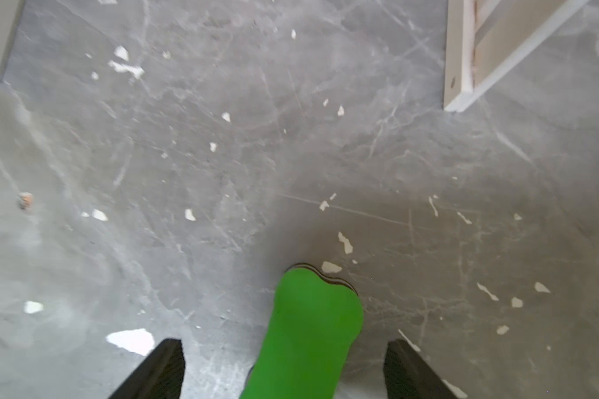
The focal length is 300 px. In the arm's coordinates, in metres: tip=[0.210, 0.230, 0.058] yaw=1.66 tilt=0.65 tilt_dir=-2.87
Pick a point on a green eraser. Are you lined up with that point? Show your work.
Green eraser: pixel (318, 311)
Spot straight below the gripper: (291, 325)
Gap right in the image ≈ 0.012 m
Gap up in the image ≈ 0.005 m
Image right, in the arm's axes = (cos(yaw), sin(yaw)) = (cos(1.66), sin(1.66)) = (-0.089, 0.996)
Image up, in the arm's axes = (-sin(yaw), cos(yaw)) = (-0.996, -0.089)
Move = gap right · image right + gap up · image up = 0.012 · (-0.089, 0.996) + 0.005 · (-0.996, -0.089) = (-0.006, 0.012) m
New position = tip + move = (0.210, 0.230) + (-0.006, 0.012) = (0.204, 0.242) m
Length of the move = √((-0.006)² + 0.012²) = 0.013 m
Lined up (within 0.02 m)? 0.013 < 0.02, so yes
